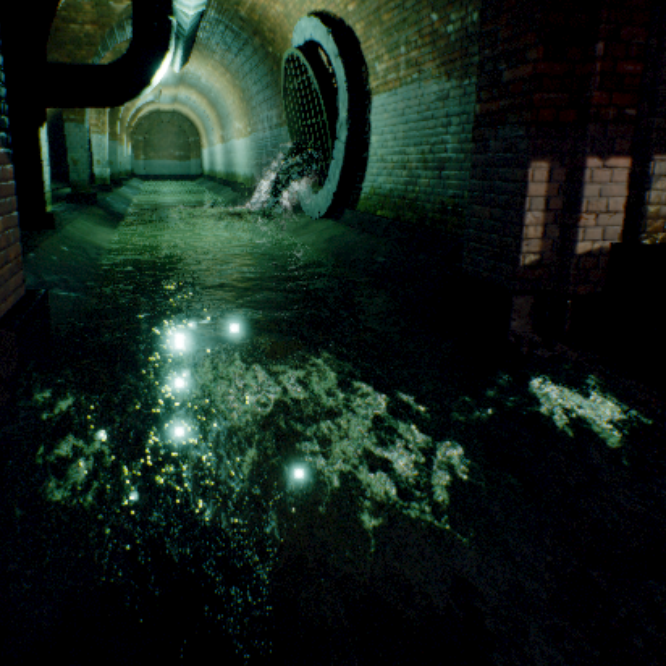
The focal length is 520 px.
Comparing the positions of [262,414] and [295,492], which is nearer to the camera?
[295,492]

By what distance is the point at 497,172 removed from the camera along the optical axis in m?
3.66

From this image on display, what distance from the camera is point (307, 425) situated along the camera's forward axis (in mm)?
2951

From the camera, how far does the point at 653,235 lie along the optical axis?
140 inches

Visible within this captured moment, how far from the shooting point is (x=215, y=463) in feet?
8.40

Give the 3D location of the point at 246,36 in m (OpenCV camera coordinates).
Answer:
(-2.04, -6.96, 11.33)

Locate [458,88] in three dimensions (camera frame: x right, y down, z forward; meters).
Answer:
(1.26, -2.49, 5.14)

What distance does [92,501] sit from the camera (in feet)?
6.62

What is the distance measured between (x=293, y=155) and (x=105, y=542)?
947 cm

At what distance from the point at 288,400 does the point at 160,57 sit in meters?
6.35

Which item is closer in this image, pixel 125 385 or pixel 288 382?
pixel 125 385

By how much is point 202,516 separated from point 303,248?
588 centimetres

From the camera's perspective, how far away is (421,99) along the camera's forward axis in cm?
584

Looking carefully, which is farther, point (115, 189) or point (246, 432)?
point (115, 189)

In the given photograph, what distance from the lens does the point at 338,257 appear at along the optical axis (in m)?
6.82

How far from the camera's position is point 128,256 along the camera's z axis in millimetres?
6928

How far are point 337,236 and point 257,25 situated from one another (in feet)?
19.4

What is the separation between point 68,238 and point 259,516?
5920 mm

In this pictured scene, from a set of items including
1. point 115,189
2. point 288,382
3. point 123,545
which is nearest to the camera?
point 123,545

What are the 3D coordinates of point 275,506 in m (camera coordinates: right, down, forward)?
(-0.26, 0.74, 2.31)

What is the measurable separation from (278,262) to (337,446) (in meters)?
4.53

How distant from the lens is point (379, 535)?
226 centimetres

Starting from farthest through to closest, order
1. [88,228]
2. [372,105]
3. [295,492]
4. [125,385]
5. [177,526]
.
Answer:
[88,228] → [372,105] → [125,385] → [295,492] → [177,526]
